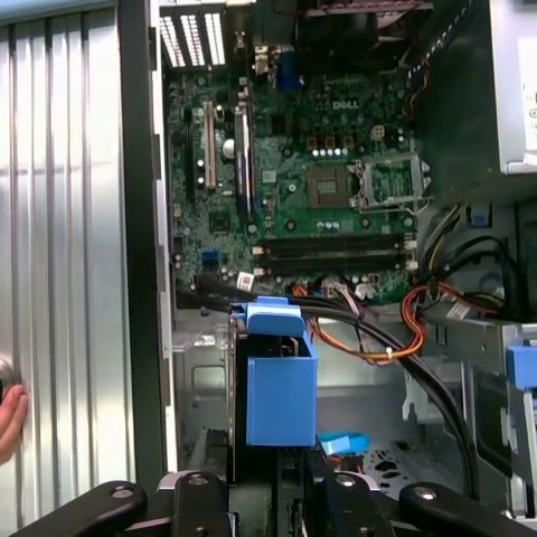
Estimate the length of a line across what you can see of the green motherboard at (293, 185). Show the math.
True span ≈ 19.8 cm
Endpoints: (293, 283), (295, 88)
Span in the image = √((295 − 293)² + (283 − 88)²) = 195 px
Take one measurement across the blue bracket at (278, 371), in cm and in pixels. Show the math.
True span ≈ 1.9 cm
Endpoints: (247, 372), (315, 370)
Span in the image = √((315 − 247)² + (372 − 370)²) = 68 px
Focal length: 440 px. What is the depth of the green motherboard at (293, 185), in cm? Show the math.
Distance from the camera = focal length × true span / span in the image = 440 × 19.8 / 195 = 44.7 cm
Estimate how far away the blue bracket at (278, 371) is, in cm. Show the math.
Distance from the camera = focal length × true span / span in the image = 440 × 1.9 / 68 = 12.3 cm
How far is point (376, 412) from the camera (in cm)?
45.5
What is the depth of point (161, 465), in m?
0.288
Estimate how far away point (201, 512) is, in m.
0.092
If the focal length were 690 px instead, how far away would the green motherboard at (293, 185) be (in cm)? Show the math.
Distance from the camera = focal length × true span / span in the image = 690 × 19.8 / 195 = 70.1 cm
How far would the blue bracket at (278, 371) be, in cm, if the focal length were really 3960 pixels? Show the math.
Distance from the camera = focal length × true span / span in the image = 3960 × 1.9 / 68 = 110.6 cm
